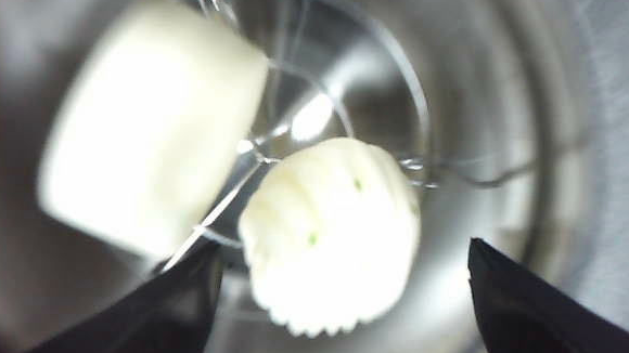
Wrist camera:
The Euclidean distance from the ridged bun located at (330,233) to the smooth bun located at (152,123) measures 52 mm.
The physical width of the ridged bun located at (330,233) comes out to 51 mm.
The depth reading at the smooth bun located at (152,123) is 113 mm.
